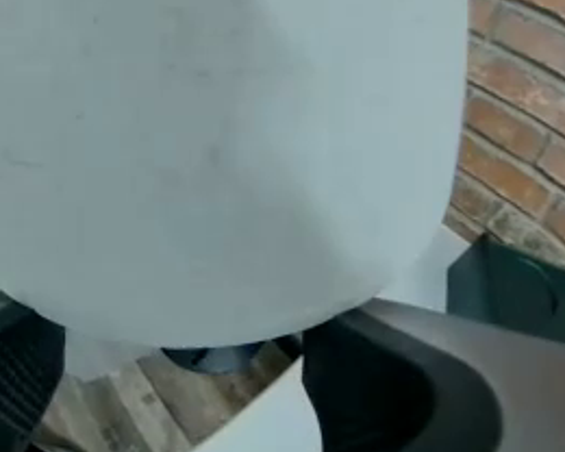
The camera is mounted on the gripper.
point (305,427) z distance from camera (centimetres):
30.3
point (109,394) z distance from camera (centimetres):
87.9
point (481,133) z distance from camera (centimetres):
44.6
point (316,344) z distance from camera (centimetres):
9.2
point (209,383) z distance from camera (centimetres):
99.7
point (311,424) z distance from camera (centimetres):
30.6
